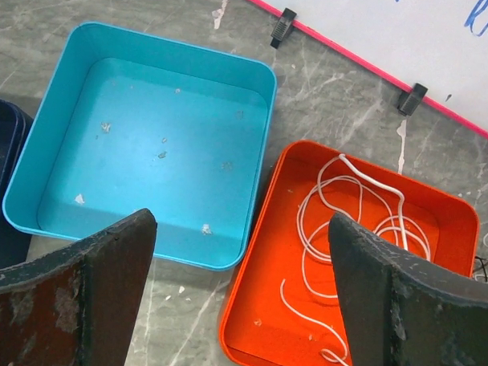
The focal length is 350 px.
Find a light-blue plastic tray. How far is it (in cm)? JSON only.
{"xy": [148, 134], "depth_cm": 33.6}
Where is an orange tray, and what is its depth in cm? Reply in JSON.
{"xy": [266, 338], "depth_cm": 30.3}
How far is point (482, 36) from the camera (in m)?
0.309
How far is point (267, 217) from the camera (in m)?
0.330
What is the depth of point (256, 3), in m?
0.362
